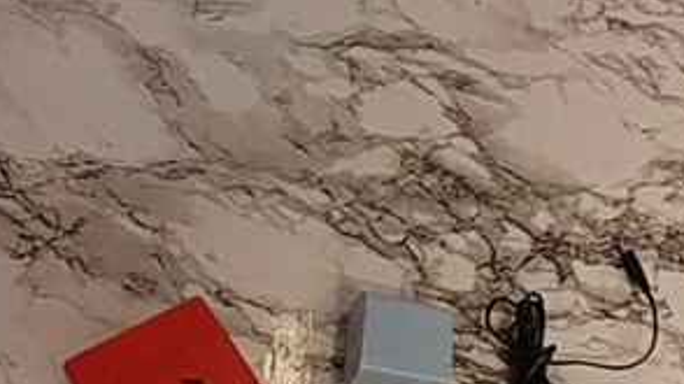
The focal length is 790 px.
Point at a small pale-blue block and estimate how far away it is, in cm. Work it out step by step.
Pixel: (394, 350)
Endpoints: (338, 335), (454, 360)
Apparent span = √((454 − 338)² + (360 − 335)²) = 119 px
True span ≈ 5.2 cm
Distance from the camera = focal length × true span / apparent span = 790 × 5.2 / 119 = 34.5 cm
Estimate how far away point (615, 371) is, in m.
0.39
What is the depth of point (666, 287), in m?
0.44
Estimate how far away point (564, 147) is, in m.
0.47
